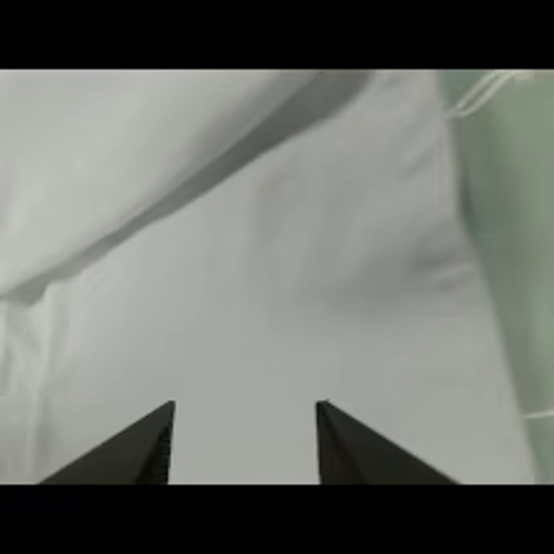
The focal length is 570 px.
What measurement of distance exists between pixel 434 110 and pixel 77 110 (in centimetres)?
23.5

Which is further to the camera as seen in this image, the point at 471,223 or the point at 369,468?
the point at 471,223

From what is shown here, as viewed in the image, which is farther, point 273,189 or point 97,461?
point 273,189

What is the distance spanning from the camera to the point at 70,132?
0.370 metres

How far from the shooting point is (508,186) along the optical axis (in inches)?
7.99

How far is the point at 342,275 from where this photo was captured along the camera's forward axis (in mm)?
256

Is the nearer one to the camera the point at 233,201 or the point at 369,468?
the point at 369,468

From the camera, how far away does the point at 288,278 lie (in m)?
0.277

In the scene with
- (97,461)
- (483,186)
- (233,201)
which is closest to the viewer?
(97,461)

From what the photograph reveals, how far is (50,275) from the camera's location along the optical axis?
42.1cm

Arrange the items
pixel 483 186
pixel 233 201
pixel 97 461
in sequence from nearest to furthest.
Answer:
pixel 97 461 → pixel 483 186 → pixel 233 201

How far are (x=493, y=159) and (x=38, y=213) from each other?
0.319 metres

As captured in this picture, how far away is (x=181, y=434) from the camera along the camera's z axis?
35.4 centimetres

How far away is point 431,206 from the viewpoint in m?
0.223

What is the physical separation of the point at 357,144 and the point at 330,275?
0.059 meters

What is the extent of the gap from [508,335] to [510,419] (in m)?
0.033

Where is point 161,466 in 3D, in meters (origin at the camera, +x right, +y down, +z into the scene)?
(-0.024, 0.049, 0.175)

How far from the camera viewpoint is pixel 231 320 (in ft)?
1.010

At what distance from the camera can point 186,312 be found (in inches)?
13.01

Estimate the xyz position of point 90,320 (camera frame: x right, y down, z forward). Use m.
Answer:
(-0.106, 0.009, 0.399)

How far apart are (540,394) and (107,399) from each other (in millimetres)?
284

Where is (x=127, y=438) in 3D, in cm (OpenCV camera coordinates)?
(-3.1, 3.7, 15.8)

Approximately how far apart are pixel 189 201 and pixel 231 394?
110 mm
